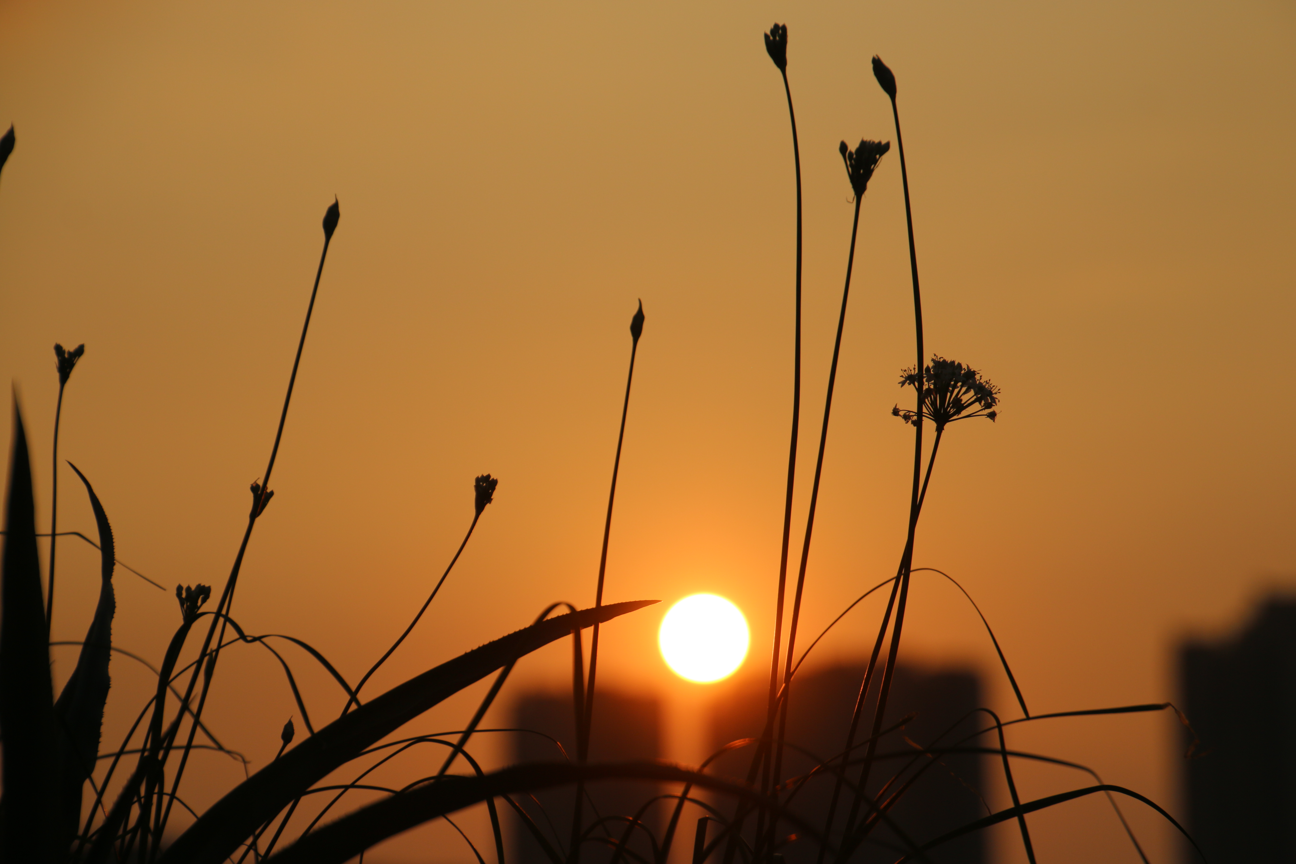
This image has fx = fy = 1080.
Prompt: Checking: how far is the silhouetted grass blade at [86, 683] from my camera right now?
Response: 17.5 in

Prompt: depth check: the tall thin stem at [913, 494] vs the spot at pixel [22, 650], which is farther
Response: The tall thin stem at [913, 494]

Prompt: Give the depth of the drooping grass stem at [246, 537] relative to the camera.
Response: 19.1 in

